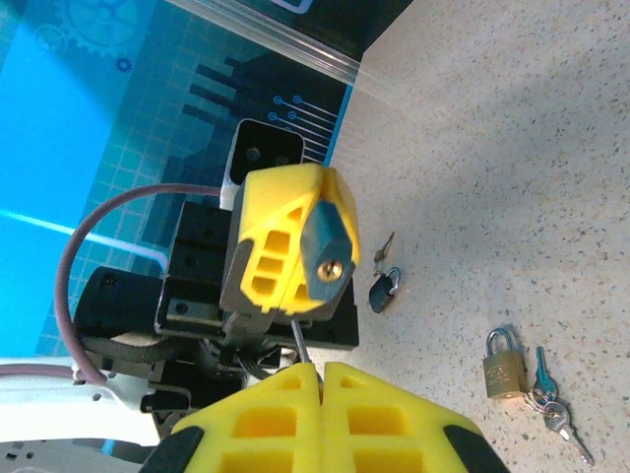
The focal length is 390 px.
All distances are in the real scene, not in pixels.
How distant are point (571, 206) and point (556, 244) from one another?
25mm

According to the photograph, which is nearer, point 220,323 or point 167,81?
point 220,323

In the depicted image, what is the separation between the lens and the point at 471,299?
0.951 ft

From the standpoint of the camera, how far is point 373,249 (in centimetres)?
47.0

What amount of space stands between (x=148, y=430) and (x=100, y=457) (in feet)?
0.589

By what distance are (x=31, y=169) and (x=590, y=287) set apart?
32.31 inches

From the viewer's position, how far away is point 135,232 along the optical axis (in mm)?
733

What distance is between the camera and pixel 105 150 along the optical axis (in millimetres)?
717

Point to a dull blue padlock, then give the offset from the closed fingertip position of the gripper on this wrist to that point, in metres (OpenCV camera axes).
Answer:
[326,233], offset (0.002, -0.037, 0.028)

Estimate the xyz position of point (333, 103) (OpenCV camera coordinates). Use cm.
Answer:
(3.7, -30.3, 85.5)

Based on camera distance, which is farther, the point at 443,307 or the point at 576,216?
the point at 443,307

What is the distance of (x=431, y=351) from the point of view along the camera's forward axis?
12.29 inches

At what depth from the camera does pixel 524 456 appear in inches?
8.35

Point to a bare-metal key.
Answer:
[298, 343]

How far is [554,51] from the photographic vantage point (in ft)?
0.939

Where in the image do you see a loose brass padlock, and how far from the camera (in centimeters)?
(502, 363), 23.4 centimeters

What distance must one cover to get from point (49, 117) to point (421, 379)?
0.757 m

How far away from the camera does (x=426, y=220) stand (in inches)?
14.95

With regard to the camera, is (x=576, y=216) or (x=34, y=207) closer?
(x=576, y=216)

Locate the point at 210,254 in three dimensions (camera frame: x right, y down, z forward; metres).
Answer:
(-0.055, 0.007, 0.199)
